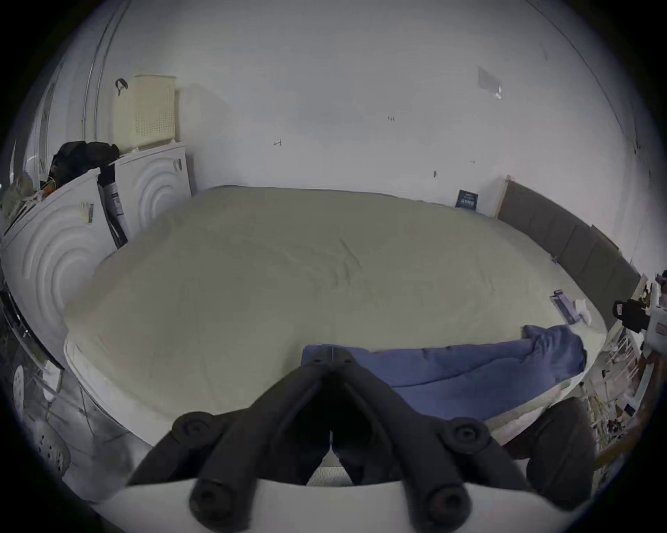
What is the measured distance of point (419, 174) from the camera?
1.07 meters

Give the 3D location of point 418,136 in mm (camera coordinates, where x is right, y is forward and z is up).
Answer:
(498, 928, 776)

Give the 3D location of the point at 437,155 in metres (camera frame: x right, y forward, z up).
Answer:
(0.638, 0.986, 0.693)

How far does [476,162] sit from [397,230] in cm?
98.2

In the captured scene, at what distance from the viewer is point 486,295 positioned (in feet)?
1.34

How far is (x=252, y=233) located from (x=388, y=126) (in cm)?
96.6

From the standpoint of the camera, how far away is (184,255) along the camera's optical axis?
437 mm

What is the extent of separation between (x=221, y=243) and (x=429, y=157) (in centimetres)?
120.0

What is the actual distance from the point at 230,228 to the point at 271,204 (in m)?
0.27

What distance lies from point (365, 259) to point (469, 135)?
1.21 m

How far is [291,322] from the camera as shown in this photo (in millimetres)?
316

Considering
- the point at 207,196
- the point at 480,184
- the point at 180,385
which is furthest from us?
the point at 480,184

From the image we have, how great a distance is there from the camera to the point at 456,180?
41.91 inches

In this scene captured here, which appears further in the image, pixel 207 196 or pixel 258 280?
pixel 207 196

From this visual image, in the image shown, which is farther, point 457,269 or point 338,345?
point 457,269

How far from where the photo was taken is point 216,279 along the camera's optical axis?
380 mm

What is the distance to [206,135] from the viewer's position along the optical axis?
0.90 metres

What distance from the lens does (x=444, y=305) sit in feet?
1.23

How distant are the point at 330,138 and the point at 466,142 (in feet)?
2.87

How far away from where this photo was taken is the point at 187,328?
276mm

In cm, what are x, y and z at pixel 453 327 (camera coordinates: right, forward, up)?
(23.3, 32.9, -11.7)

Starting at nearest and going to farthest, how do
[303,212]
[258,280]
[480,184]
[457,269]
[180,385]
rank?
[180,385], [258,280], [457,269], [303,212], [480,184]

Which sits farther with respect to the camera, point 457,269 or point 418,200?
point 418,200
